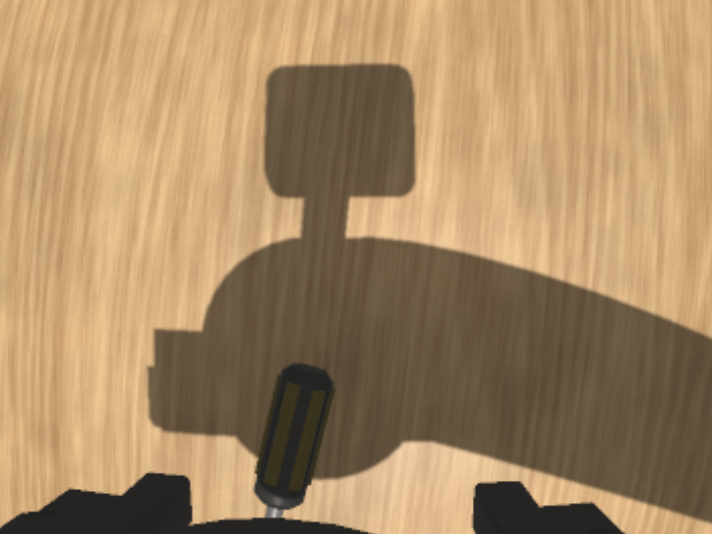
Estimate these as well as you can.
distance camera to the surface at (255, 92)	0.214m
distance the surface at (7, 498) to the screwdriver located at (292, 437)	0.142m
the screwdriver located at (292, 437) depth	0.193m
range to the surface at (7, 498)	0.216m
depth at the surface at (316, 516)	0.212m
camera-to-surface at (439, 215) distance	0.212m
